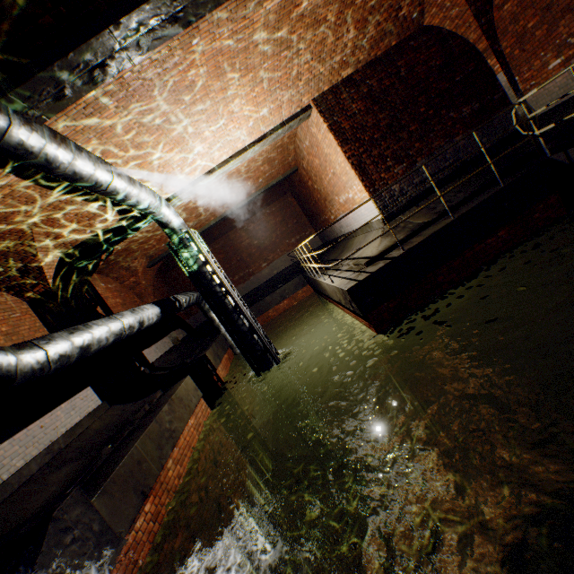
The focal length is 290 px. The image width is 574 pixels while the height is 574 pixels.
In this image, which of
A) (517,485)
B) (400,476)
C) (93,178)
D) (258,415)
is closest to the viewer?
(93,178)

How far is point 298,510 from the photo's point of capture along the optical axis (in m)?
7.79

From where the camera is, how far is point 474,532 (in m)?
5.29

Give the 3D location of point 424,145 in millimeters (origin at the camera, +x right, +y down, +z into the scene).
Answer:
(3886, -3987, 8102)

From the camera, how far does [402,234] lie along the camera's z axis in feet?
23.6

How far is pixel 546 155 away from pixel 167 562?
10.3 meters

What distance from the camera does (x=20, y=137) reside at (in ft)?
10.9

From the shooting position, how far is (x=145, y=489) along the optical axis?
15.0ft

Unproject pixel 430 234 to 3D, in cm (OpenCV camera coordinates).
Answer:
(299, -109, 597)

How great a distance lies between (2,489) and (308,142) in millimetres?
11221

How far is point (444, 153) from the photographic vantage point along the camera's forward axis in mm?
8141

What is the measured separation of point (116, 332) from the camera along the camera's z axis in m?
5.63

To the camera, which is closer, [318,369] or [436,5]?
[436,5]

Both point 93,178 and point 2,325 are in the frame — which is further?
point 2,325

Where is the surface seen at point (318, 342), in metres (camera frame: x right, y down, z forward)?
(1.81, 3.14, 16.34)

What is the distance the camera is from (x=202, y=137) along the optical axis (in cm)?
679

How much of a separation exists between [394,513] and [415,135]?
966 centimetres

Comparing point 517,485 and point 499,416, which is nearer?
point 517,485

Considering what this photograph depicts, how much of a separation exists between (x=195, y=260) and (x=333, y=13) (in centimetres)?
626

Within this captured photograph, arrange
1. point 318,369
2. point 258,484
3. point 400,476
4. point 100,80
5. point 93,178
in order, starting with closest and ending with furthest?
1. point 100,80
2. point 93,178
3. point 400,476
4. point 258,484
5. point 318,369

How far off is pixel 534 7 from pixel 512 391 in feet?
28.9

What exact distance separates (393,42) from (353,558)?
41.6 ft

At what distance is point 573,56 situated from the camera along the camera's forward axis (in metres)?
6.53
